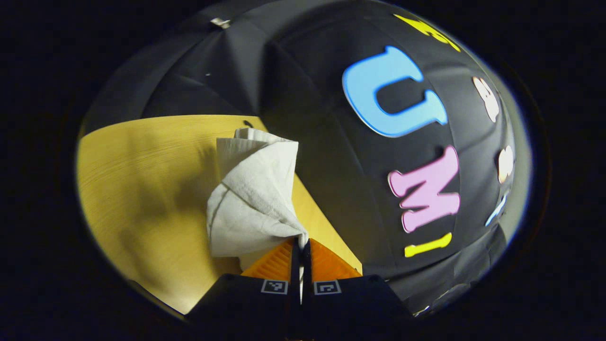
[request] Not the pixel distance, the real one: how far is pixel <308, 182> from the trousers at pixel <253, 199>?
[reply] Approximately 545 mm.
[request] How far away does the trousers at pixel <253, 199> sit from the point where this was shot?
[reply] Its depth is about 115 mm.
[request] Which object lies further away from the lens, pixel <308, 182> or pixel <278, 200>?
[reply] Pixel <308, 182> is deeper.
